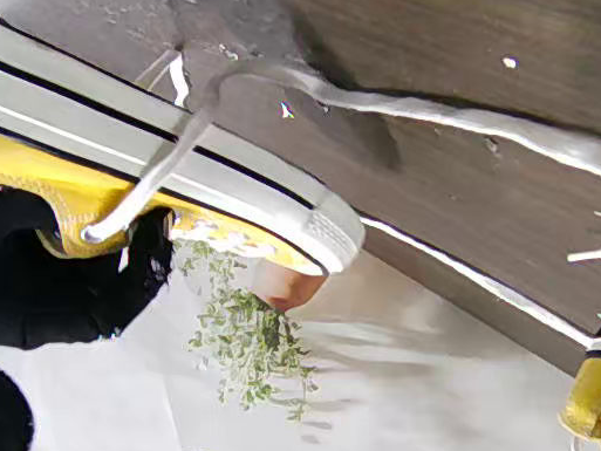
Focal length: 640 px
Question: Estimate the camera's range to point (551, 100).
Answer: around 20.0 cm

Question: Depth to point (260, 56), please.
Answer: around 34.1 cm

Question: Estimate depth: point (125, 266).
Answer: around 28.3 cm

